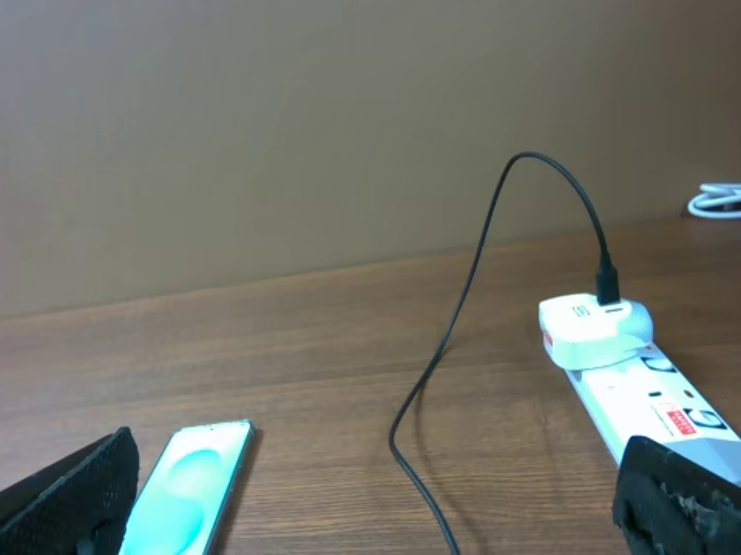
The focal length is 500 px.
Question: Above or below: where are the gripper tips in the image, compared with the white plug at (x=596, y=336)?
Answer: below

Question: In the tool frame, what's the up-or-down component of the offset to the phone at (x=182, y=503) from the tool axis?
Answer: down by 204 millimeters

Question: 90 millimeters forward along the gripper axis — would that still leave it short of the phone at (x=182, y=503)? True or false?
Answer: true

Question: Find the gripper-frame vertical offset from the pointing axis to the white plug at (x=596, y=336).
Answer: down by 103 millimeters

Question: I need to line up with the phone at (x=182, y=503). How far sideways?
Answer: left by 131 millimeters

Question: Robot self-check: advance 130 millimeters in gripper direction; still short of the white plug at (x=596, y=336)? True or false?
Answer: true

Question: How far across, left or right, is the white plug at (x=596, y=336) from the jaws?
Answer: right by 144 millimeters

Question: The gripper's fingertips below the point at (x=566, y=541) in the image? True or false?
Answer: false

